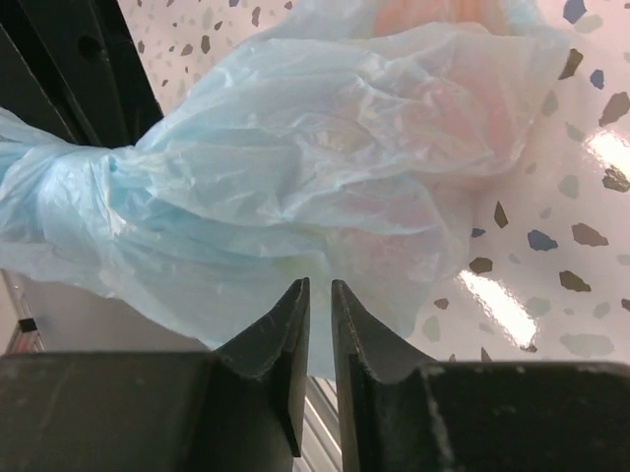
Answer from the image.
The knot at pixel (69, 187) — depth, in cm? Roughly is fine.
About 12 cm from the camera.

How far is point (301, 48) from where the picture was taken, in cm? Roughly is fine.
Roughly 12 cm from the viewpoint.

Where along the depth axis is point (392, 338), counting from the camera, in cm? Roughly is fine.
9 cm, roughly.

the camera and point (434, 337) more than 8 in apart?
yep

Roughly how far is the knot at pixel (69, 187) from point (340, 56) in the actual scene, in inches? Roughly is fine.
That's roughly 4 in.

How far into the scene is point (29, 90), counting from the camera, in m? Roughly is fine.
I'd say 0.13 m.

